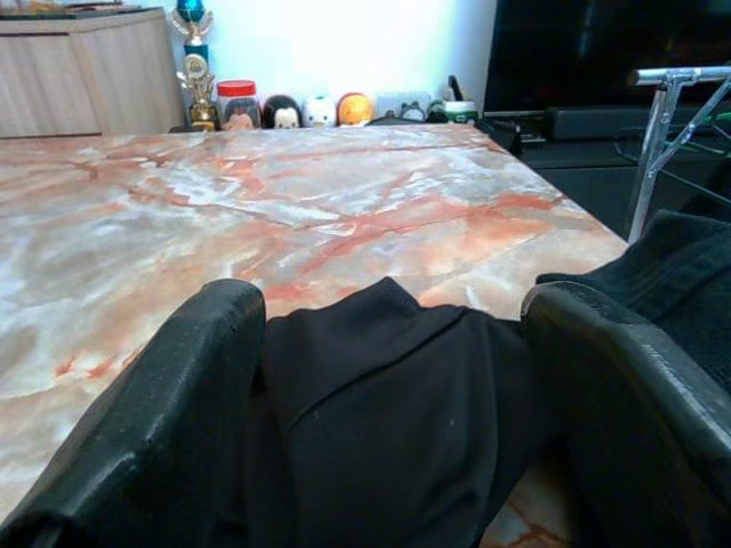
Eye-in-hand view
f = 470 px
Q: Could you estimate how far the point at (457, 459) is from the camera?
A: Approximately 0.149 meters
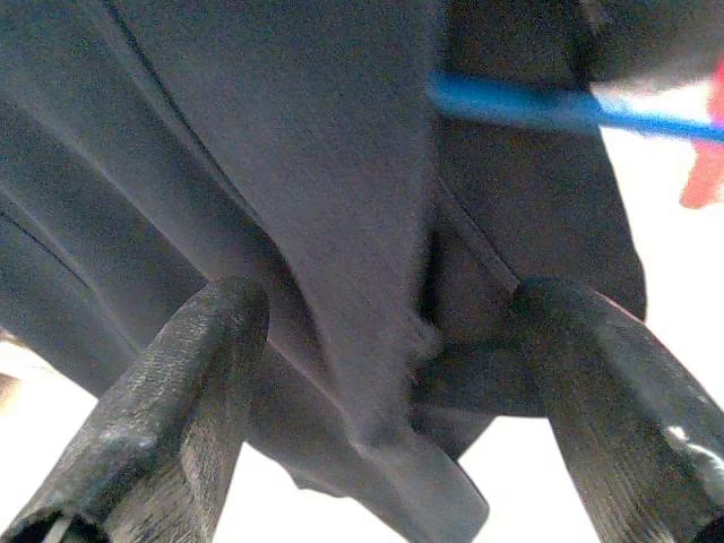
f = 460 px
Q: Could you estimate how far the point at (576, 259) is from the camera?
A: Approximately 0.116 meters
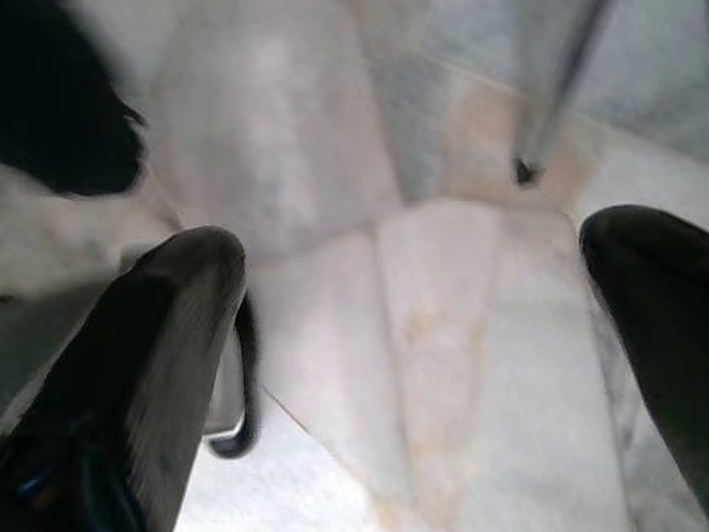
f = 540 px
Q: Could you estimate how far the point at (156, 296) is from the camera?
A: Approximately 0.068 meters
